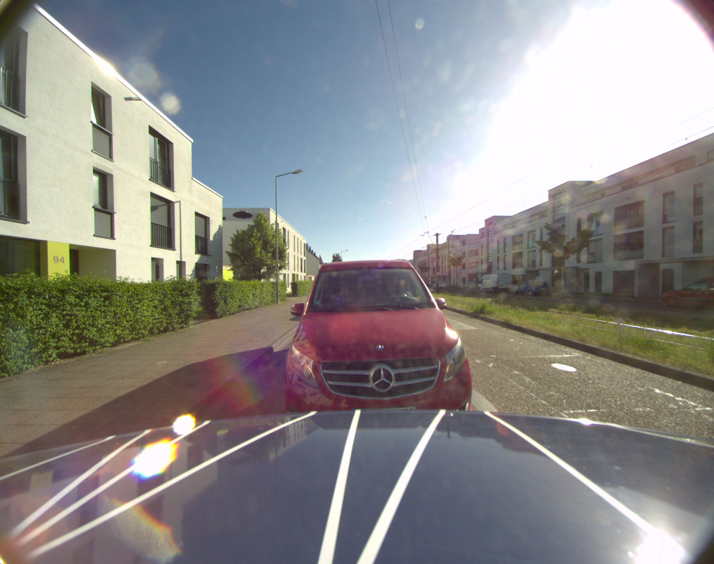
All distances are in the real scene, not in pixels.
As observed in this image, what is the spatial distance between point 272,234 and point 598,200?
32.6 meters

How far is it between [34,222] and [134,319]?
179 inches

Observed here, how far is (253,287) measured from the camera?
12836 millimetres

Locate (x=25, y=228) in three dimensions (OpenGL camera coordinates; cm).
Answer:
(-883, 150, -665)

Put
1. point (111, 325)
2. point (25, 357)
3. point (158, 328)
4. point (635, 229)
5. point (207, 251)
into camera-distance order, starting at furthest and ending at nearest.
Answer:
1. point (635, 229)
2. point (207, 251)
3. point (158, 328)
4. point (111, 325)
5. point (25, 357)

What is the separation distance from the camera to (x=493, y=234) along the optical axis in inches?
1782

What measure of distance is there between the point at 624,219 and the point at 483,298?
16983 millimetres

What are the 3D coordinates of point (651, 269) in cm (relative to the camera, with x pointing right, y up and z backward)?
(2303, 121, -1968)

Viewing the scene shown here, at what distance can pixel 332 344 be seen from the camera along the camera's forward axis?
2467 mm

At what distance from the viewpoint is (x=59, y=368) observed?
15.2ft

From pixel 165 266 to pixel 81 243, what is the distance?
3585mm

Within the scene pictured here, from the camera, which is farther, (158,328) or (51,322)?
(158,328)

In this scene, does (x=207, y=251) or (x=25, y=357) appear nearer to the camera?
(x=25, y=357)

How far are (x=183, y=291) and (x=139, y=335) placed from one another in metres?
1.63

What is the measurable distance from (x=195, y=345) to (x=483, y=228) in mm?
56074

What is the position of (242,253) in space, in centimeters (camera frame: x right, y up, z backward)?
(-742, 199, -1608)

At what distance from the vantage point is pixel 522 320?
333 inches

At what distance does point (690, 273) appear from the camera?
1962 centimetres

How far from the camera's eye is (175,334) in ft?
23.9

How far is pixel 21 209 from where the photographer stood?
668 cm

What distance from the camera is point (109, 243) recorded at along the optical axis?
900 cm

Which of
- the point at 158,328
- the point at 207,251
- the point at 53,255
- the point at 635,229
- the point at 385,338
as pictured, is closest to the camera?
the point at 385,338
